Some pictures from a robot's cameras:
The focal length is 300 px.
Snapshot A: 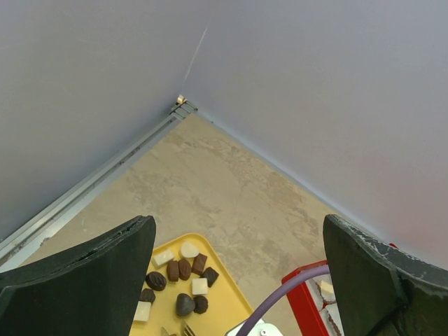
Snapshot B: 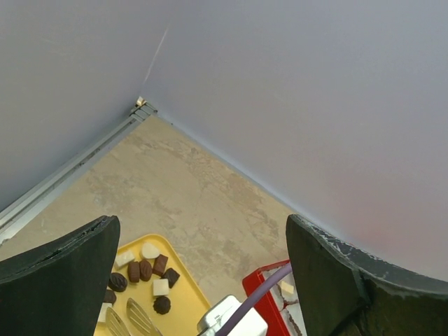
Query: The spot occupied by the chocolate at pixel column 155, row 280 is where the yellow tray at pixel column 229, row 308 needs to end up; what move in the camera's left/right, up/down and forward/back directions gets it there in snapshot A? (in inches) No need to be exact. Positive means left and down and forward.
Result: +5, -3, -2
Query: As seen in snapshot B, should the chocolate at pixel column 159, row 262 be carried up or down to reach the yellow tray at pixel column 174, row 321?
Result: down
